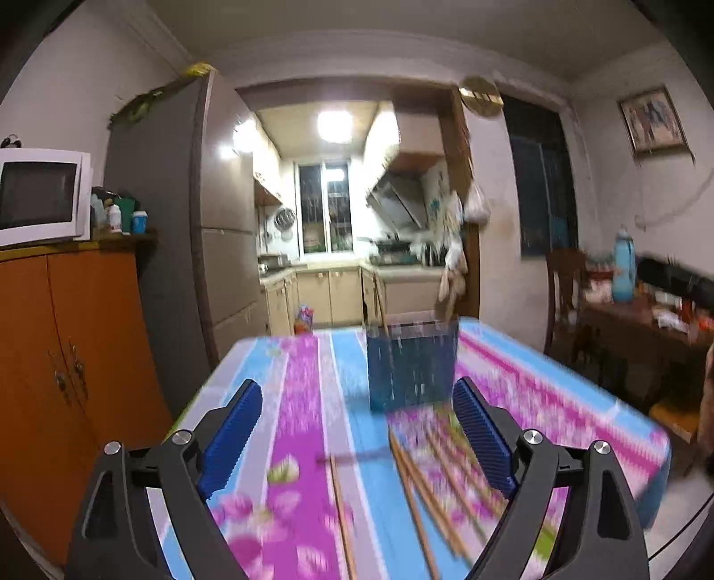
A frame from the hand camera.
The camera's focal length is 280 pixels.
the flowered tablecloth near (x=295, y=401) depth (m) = 0.462
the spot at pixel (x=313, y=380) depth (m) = 0.545
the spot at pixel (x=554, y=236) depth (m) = 1.739
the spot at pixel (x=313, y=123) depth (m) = 2.390
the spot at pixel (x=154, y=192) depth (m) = 0.779
